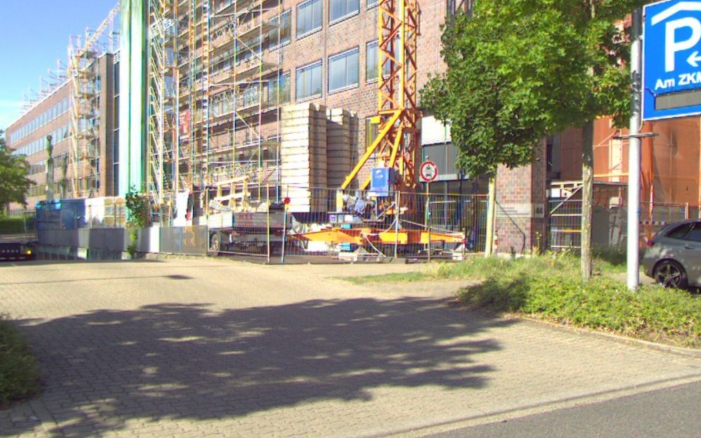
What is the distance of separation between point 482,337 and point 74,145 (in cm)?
6374

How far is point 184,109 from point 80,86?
90.8 ft

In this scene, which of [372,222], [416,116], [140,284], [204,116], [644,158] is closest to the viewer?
[140,284]

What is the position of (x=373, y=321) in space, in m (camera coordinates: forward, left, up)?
(9.12, -0.29, -1.32)

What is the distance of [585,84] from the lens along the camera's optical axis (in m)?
10.1

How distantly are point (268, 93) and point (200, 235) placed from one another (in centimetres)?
1859

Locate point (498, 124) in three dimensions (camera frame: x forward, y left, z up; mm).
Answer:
(15569, -3293, 2048)

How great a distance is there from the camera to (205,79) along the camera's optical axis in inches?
1460

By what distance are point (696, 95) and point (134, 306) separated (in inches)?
311

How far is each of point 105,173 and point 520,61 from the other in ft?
199

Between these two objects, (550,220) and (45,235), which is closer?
(550,220)

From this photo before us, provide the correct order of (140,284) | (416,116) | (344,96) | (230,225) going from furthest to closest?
(344,96)
(416,116)
(230,225)
(140,284)

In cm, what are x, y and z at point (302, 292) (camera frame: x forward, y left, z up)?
(1136, 83, -119)

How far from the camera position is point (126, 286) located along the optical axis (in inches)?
433

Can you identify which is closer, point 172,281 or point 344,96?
point 172,281

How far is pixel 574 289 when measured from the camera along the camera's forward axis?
9.84m

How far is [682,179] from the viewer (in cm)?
2545

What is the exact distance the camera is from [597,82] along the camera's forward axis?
33.8 feet

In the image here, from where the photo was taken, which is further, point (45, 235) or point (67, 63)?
point (67, 63)

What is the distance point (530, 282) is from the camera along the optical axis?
34.3 ft

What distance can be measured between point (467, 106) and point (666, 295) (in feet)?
24.4

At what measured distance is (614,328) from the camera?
8906mm

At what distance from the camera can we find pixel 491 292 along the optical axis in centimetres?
1088
